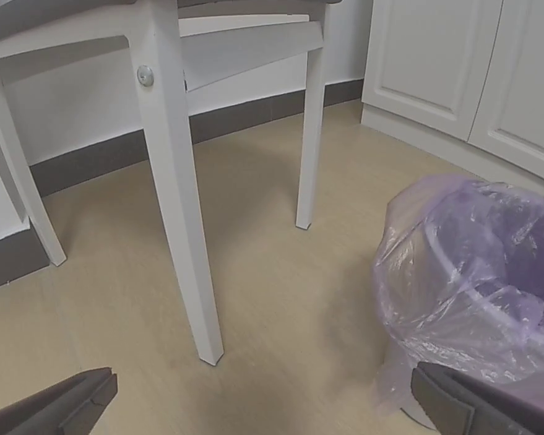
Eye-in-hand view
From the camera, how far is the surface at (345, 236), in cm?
63.4 centimetres
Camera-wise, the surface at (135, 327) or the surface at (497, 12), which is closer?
The surface at (135, 327)
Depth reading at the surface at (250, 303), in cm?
49.6 centimetres
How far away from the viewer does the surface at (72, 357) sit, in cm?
39.1 centimetres
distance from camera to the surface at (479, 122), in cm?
78.7 centimetres
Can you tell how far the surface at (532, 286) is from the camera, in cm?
31.8 centimetres
